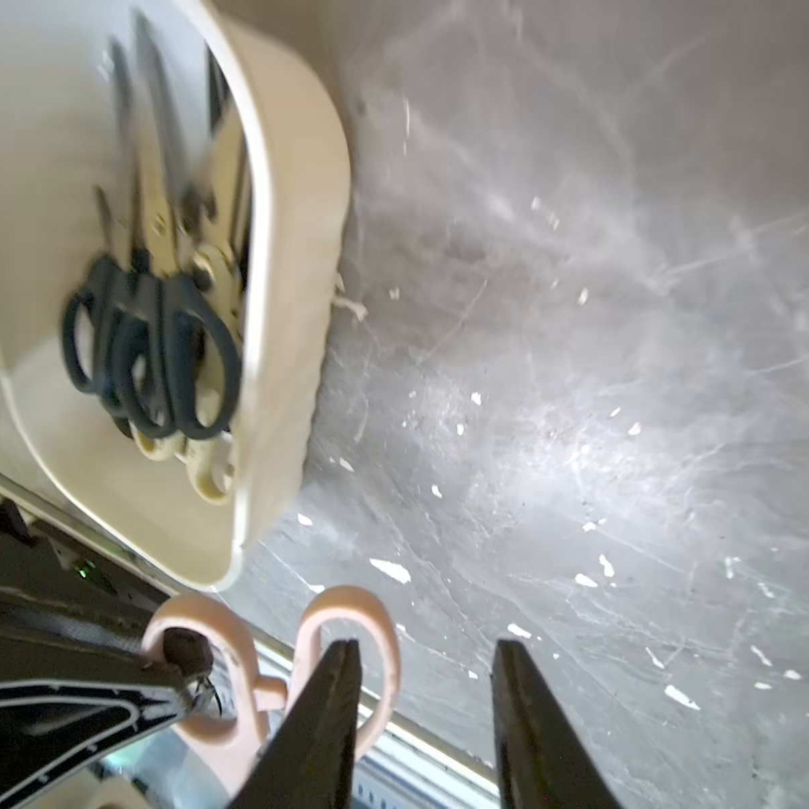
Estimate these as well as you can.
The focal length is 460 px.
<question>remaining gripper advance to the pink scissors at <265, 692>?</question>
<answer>1.1 centimetres.</answer>
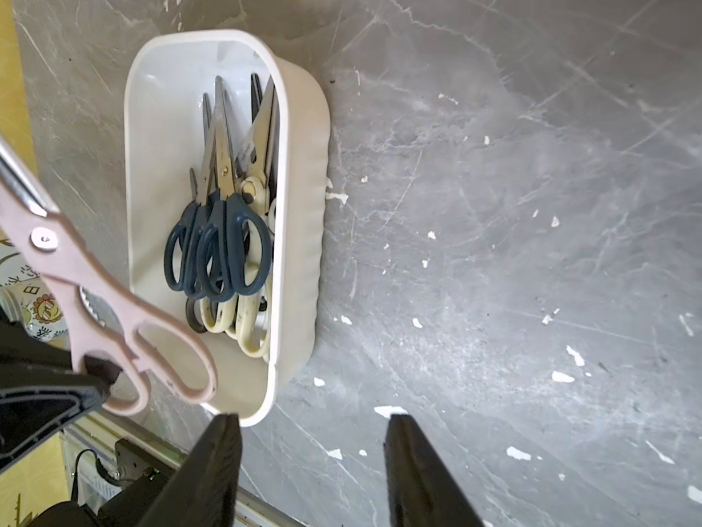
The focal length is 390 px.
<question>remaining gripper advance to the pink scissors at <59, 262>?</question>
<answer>9.7 centimetres.</answer>
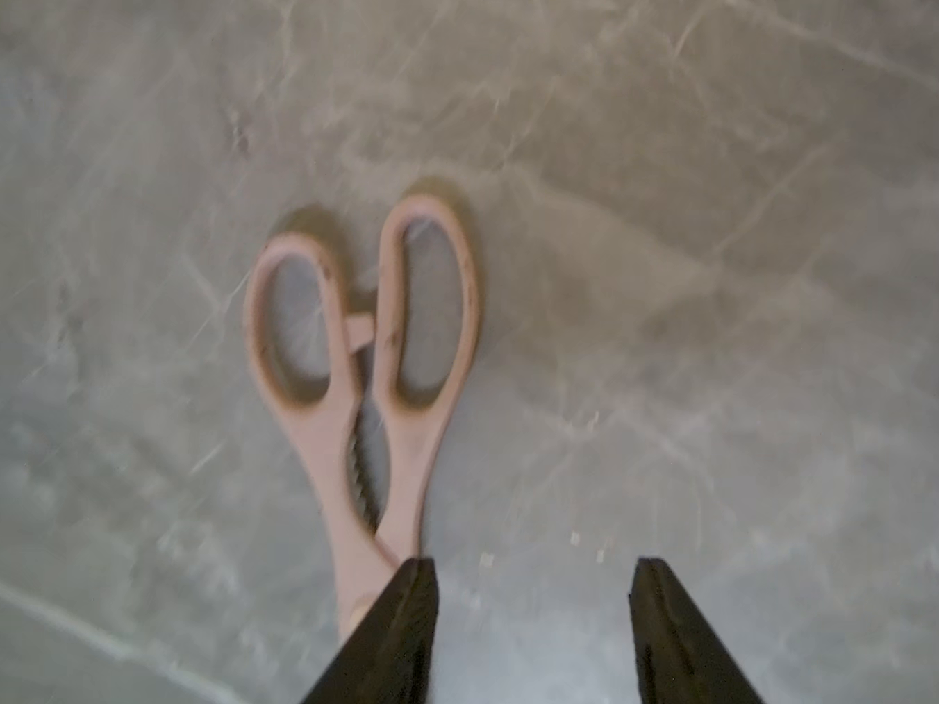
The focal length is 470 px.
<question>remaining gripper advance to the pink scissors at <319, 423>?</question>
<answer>6.5 centimetres.</answer>
